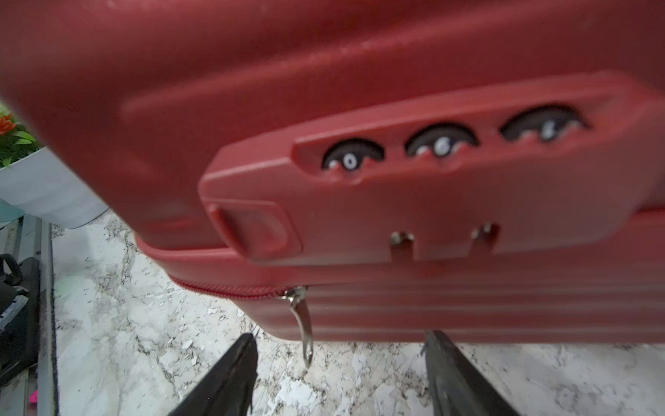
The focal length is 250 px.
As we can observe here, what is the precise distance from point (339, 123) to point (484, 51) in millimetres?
31

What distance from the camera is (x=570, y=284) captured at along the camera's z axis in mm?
98

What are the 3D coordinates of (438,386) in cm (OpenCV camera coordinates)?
(3.0, 4.8, 7.3)

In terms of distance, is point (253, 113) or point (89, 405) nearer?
point (253, 113)

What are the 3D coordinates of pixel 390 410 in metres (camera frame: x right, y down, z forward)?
(0.035, 0.115, 0.155)

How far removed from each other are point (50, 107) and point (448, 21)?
96 mm

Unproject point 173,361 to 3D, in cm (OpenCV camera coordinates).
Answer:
(-13.2, 11.9, 21.1)

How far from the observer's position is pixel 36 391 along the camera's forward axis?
0.731 feet

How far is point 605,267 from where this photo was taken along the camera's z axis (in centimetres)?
8.8

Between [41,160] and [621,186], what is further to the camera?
[41,160]

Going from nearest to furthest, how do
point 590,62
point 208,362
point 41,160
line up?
point 590,62 → point 208,362 → point 41,160

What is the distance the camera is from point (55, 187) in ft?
1.175

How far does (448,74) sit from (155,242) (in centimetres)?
11.4

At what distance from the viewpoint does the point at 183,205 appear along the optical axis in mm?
83

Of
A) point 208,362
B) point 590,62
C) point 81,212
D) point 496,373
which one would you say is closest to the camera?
point 590,62

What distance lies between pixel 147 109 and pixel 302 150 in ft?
0.130

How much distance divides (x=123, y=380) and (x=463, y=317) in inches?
10.47

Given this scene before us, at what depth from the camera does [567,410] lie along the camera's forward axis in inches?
5.40

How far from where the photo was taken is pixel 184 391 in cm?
19.2

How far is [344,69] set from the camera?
0.173ft

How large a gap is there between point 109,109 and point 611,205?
0.413 ft

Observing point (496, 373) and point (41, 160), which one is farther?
point (41, 160)

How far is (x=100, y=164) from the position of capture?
74mm
